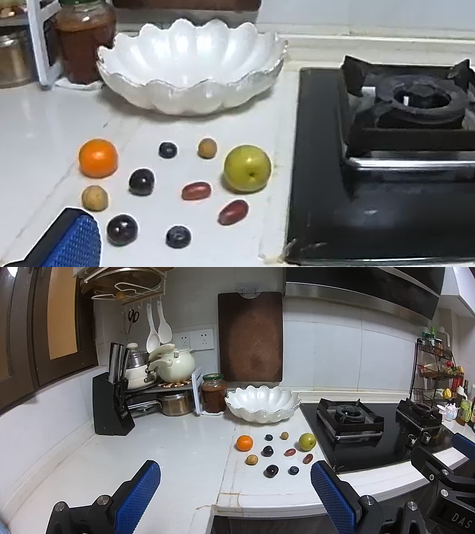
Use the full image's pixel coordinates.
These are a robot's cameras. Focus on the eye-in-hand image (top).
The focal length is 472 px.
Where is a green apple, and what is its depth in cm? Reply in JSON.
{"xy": [247, 169], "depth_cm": 45.6}
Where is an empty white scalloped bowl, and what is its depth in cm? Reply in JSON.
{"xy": [194, 66], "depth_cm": 77.3}
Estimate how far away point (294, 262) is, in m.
0.375
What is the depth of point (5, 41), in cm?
66.4
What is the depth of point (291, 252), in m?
0.379
